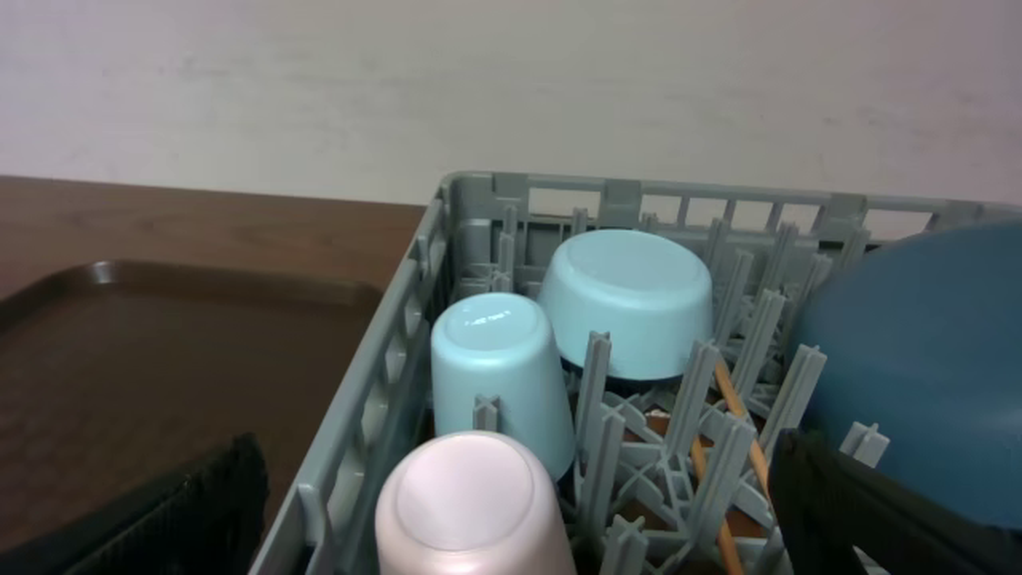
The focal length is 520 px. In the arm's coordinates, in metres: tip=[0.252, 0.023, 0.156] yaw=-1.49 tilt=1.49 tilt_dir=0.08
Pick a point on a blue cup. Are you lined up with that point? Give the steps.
Blue cup: pixel (495, 345)
Spot straight below the gripper: below the image
Error right in the image ≈ -0.004 m
Error up in the image ≈ 0.119 m
Image right, in the arm's axes = (cos(yaw), sin(yaw)) = (cos(-1.49), sin(-1.49)) = (0.081, -0.997)
Image up, in the arm's axes = (-sin(yaw), cos(yaw)) = (0.997, 0.081)
Move = error right × image right + error up × image up = -0.004 × (0.081, -0.997) + 0.119 × (0.997, 0.081) = (0.118, 0.014) m
New position = tip + move = (0.252, 0.023) + (0.118, 0.014) = (0.370, 0.037) m
Length of the move = √(0.118² + 0.014²) = 0.119 m
Lined up (within 0.02 m)? 0.119 ≥ 0.02, so no
